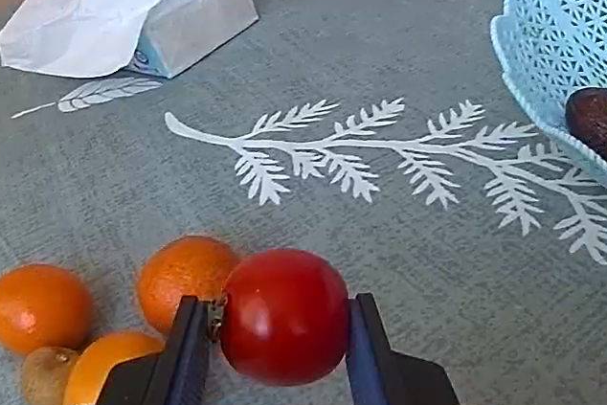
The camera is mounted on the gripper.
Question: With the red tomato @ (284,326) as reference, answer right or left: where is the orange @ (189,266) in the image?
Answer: left

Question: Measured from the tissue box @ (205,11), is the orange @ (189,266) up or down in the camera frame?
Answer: down

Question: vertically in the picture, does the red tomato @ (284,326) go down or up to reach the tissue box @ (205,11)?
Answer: up

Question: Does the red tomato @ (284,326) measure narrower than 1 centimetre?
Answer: no

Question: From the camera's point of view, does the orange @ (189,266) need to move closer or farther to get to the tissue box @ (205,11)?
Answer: farther

